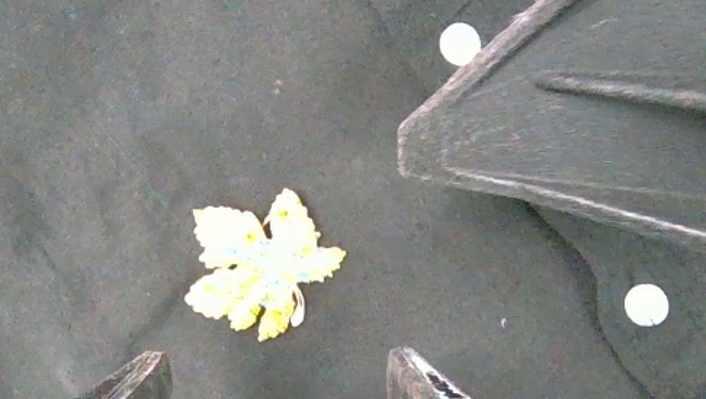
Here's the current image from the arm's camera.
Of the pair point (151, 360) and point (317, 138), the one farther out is point (317, 138).
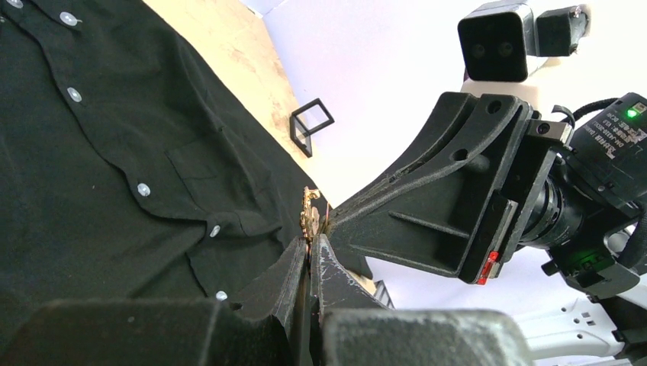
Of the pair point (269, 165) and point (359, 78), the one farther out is point (359, 78).
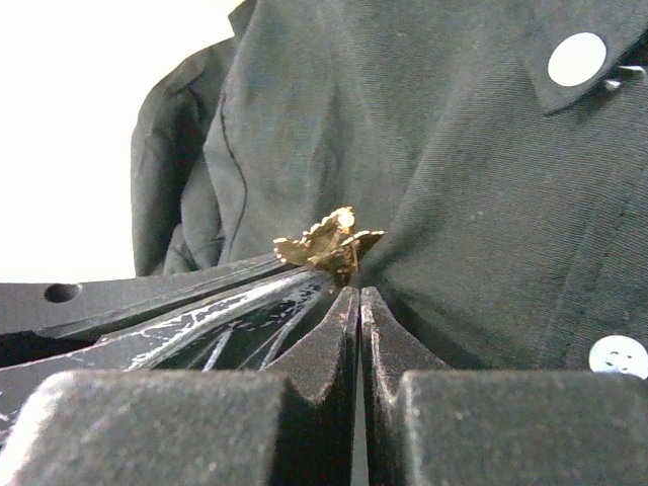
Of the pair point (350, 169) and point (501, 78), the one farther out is point (350, 169).
